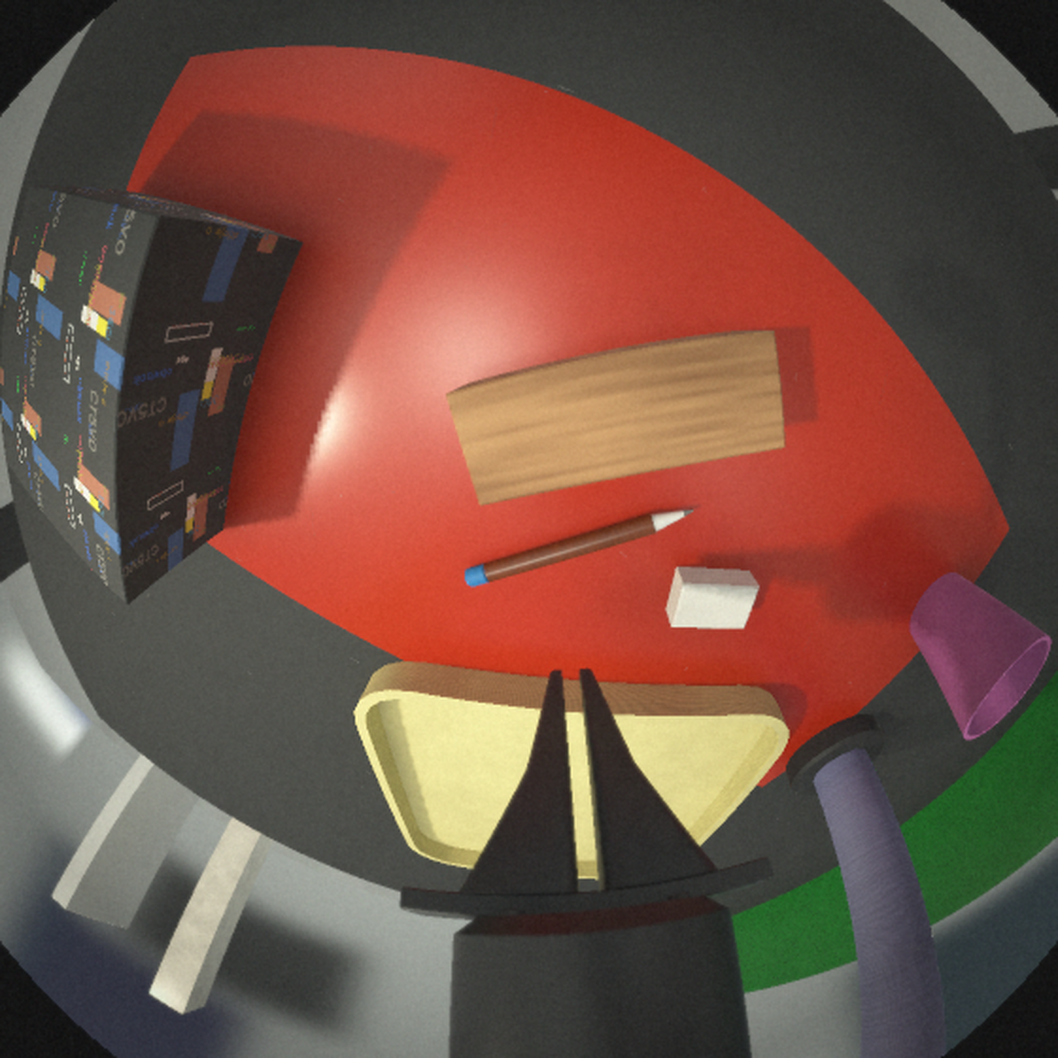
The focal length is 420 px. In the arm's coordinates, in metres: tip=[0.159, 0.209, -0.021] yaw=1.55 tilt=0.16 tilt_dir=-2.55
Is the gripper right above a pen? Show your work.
Pen: at (571, 546)
Spot straight below the gripper: (571, 567)
Gap right in the image ~ 0.000 m
Gap up in the image ~ 0.015 m
Image right, in the arm's axes = (cos(yaw), sin(yaw)) = (cos(1.55), sin(1.55)) = (0.021, 1.000)
Image up, in the arm's axes = (-sin(yaw), cos(yaw)) = (-1.000, 0.021)
Move = gap right * image right + gap up * image up = 0.000 * (0.021, 1.000) + 0.015 * (-1.000, 0.021) = (-0.015, 0.000) m
Goal = tip + move = (0.159, 0.209) + (-0.015, 0.000) = (0.144, 0.209) m
Length of the move = sqrt((-0.015)**2 + 0.000**2) = 0.015 m
Lined up (within 0.02 m)? 0.015 < 0.02, so yes
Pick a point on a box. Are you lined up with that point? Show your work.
Box: at (135, 371)
Spot straight below the gripper: (571, 567)
Gap right in the image ~ -0.140 m
Gap up in the image ~ 0.113 m
Image right, in the arm's axes = (cos(yaw), sin(yaw)) = (cos(1.55), sin(1.55)) = (0.021, 1.000)
Image up, in the arm's axes = (-sin(yaw), cos(yaw)) = (-1.000, 0.021)
Move = gap right * image right + gap up * image up = -0.140 * (0.021, 1.000) + 0.113 * (-1.000, 0.021) = (-0.116, -0.138) m
Goal = tip + move = (0.159, 0.209) + (-0.116, -0.138) = (0.043, 0.071) m
Length of the move = sqrt((-0.116)**2 + (-0.138)**2) = 0.180 m
Lined up (within 0.02 m)? 0.180 >= 0.02, so no
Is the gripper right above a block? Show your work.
Block: at (711, 597)
Spot straight below the gripper: (571, 567)
Gap right in the image ~ 0.063 m
Gap up in the image ~ -0.007 m
Image right, in the arm's axes = (cos(yaw), sin(yaw)) = (cos(1.55), sin(1.55)) = (0.021, 1.000)
Image up, in the arm's axes = (-sin(yaw), cos(yaw)) = (-1.000, 0.021)
Move = gap right * image right + gap up * image up = 0.063 * (0.021, 1.000) + (-0.007) * (-1.000, 0.021) = (0.008, 0.063) m
Goal = tip + move = (0.159, 0.209) + (0.008, 0.063) = (0.167, 0.272) m
Length of the move = sqrt(0.008**2 + 0.063**2) = 0.064 m
Lined up (within 0.02 m)? 0.064 >= 0.02, so no
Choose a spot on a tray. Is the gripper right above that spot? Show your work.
Tray: at (486, 754)
Spot straight below the gripper: (571, 567)
Gap right in the image ~ -0.055 m
Gap up in the image ~ -0.153 m
Image right, in the arm's axes = (cos(yaw), sin(yaw)) = (cos(1.55), sin(1.55)) = (0.021, 1.000)
Image up, in the arm's axes = (-sin(yaw), cos(yaw)) = (-1.000, 0.021)
Move = gap right * image right + gap up * image up = -0.055 * (0.021, 1.000) + (-0.153) * (-1.000, 0.021) = (0.152, -0.058) m
Goal = tip + move = (0.159, 0.209) + (0.152, -0.058) = (0.311, 0.151) m
Length of the move = sqrt(0.152**2 + (-0.058)**2) = 0.163 m
Lined up (within 0.02 m)? 0.163 >= 0.02, so no
